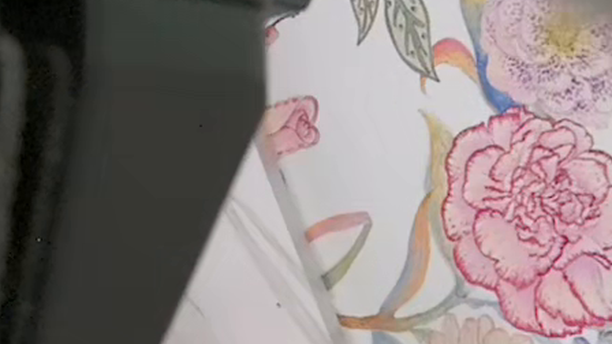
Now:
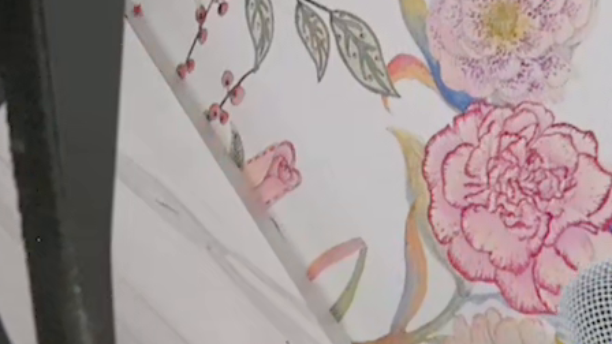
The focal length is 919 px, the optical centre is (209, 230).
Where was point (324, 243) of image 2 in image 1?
[329, 209]
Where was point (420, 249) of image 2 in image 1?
[426, 239]
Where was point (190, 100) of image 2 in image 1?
hidden
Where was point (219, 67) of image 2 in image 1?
hidden
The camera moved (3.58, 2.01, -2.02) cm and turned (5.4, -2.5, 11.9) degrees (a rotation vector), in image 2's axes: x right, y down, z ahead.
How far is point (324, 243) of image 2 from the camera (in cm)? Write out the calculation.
Same point in image 1: (329, 209)
Lens distortion: small
Corrected for the turn = (329, 209) rotated by (-5.4, 2.5, -11.9) degrees = (372, 267)
Parallax in x = 372 - 324 = 48 px
Pixels from centre = 372 - 209 = 163 px
Depth = (focal length * move right - pixels from centre * move ahead) / parallax = (919 * 3.58 - 163 * (-2.02)) / 48 = (3290.02 - (-329.26)) / 48 = 3619.28 / 48 = 75.4 cm
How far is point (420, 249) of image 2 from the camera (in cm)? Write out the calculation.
Same point in image 1: (426, 239)
Lens distortion: small
Corrected for the turn = (426, 239) rotated by (-5.4, 2.5, -11.9) degrees = (475, 276)
Parallax in x = 475 - 420 = 55 px
Pixels from centre = 475 - 209 = 266 px
Depth = (focal length * move right - pixels from centre * move ahead) / parallax = (919 * 3.58 - 266 * (-2.02)) / 55 = (3290.02 - (-537.32)) / 55 = 3827.34 / 55 = 69.6 cm
